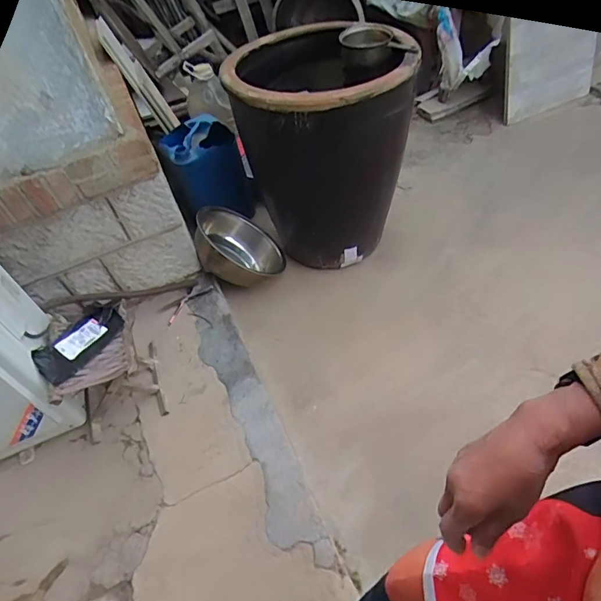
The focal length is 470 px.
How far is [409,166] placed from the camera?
199.5 centimetres

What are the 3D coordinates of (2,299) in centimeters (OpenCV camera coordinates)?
(-72.7, -0.2, 113.7)

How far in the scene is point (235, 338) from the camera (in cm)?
150.9

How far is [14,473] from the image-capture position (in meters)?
1.309

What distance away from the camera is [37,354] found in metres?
1.219

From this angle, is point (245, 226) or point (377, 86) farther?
point (245, 226)

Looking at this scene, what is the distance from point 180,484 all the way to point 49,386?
16.61 inches

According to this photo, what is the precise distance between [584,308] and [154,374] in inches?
55.58

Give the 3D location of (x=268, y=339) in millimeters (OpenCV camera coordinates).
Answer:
(-106, 127, 1530)

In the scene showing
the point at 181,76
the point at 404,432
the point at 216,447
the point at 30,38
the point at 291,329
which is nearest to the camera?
the point at 30,38

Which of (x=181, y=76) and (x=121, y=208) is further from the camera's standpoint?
(x=181, y=76)

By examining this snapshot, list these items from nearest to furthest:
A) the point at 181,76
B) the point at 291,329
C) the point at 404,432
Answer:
the point at 404,432 → the point at 291,329 → the point at 181,76

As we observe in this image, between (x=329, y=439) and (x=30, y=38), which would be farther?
(x=329, y=439)

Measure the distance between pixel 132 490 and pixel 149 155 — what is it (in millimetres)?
907

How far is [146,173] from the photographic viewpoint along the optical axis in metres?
1.318

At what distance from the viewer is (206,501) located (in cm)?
117.1

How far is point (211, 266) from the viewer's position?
159.5 cm

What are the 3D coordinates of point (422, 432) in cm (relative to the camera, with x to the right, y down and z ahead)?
(36.2, 39.2, 138.6)

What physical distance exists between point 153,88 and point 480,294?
1.398 meters

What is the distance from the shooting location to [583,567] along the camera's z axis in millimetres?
474

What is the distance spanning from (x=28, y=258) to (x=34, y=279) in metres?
0.081

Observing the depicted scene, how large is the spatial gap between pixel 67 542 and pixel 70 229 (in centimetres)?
84.6

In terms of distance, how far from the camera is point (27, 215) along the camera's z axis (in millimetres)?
1284
